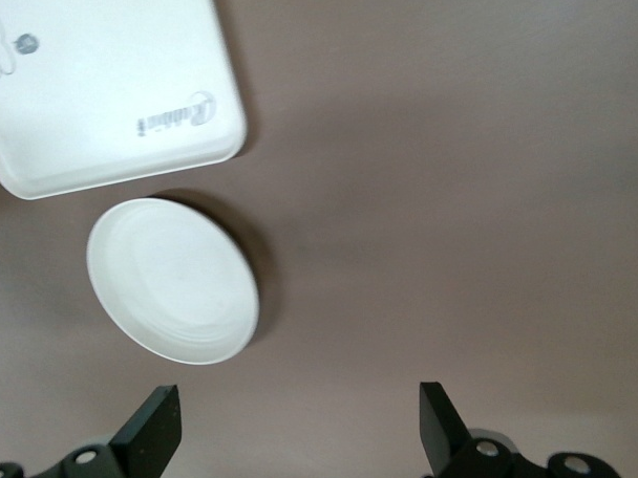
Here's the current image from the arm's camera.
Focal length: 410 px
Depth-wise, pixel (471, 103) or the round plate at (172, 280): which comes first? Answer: pixel (471, 103)
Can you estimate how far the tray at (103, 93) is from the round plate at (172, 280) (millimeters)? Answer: 199
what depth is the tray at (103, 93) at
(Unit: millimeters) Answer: 384
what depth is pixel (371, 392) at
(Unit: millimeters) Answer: 442
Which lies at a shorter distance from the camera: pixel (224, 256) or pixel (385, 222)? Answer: pixel (385, 222)
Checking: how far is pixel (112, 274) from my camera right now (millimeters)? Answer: 464
